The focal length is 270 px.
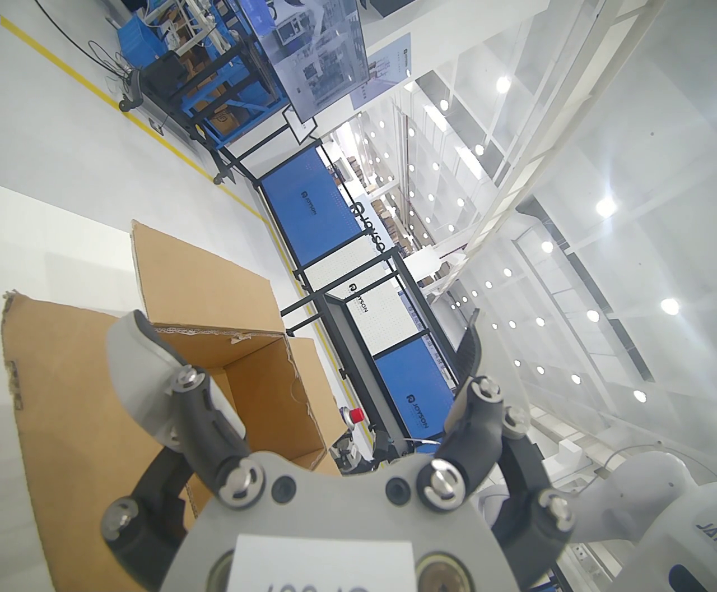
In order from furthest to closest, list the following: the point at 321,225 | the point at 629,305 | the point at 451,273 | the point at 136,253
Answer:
1. the point at 451,273
2. the point at 629,305
3. the point at 321,225
4. the point at 136,253

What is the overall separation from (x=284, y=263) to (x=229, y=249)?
106.5 centimetres

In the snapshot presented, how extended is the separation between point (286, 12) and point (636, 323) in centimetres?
591.9

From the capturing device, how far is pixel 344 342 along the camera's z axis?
3.345 feet

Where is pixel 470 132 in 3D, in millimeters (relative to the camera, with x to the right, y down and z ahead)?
(2228, -2932, 4546)

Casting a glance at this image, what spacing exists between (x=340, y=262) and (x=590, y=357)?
16.559ft

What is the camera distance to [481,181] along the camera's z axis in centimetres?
488.1

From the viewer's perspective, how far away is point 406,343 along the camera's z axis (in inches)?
118.91

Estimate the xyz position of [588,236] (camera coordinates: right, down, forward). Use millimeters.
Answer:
(3973, -1041, 4124)

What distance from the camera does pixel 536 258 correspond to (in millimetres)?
5033

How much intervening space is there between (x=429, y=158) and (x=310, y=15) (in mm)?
4026

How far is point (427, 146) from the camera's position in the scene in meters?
5.14

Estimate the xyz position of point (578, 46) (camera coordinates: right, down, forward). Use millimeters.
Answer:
(2840, -3056, 2819)

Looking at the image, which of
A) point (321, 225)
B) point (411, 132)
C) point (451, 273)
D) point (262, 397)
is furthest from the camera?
point (451, 273)

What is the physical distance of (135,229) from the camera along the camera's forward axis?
28.1 cm

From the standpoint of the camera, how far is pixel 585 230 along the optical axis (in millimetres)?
4141

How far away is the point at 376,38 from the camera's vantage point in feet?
8.98

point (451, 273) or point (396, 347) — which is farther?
point (451, 273)

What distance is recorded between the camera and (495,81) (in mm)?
3795

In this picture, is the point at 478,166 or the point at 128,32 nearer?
the point at 128,32

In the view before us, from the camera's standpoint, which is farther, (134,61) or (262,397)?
(134,61)

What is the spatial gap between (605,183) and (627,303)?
189.1 cm

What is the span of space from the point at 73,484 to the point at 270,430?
406mm
